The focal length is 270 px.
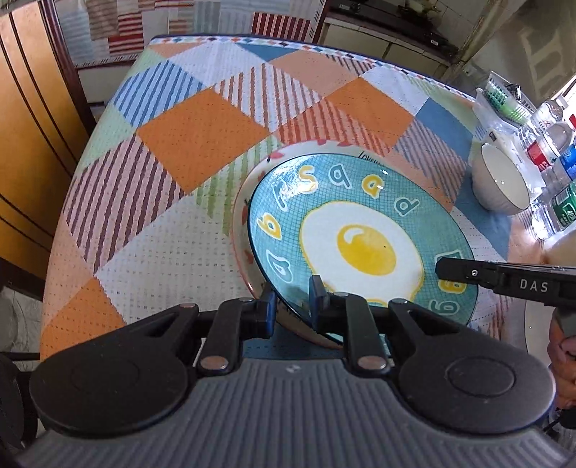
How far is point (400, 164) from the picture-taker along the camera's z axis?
1.095 ft

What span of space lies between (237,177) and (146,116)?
0.507 feet

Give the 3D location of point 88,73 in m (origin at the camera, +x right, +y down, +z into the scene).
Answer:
(-1.066, -0.779, 0.937)

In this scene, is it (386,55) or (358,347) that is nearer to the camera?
(358,347)

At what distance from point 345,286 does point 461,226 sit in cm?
23.3

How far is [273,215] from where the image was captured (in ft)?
0.624

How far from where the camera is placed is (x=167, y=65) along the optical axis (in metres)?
0.342

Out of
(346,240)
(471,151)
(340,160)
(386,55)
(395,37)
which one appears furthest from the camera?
(386,55)

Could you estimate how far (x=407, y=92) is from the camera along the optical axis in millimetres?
441

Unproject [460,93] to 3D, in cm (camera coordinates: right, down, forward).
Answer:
(43.5, -33.0, 53.0)

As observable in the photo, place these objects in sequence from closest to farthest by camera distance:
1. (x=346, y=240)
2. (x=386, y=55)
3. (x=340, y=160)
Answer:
(x=346, y=240)
(x=340, y=160)
(x=386, y=55)

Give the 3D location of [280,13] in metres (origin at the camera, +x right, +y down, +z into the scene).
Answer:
(-0.046, -0.899, 0.899)

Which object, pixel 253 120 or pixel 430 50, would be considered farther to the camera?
pixel 430 50

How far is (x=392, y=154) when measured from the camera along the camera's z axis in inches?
13.36

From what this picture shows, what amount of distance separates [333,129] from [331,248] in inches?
7.93

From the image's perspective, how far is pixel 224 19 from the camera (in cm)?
89.2

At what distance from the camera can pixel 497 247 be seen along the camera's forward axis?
1.014 feet

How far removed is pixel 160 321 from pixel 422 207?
0.739ft

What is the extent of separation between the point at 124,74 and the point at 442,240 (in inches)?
58.92

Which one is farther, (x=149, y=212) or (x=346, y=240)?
(x=149, y=212)

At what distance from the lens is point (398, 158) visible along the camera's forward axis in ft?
1.108

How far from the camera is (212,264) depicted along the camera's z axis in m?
0.224

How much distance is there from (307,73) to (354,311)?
1.339 ft
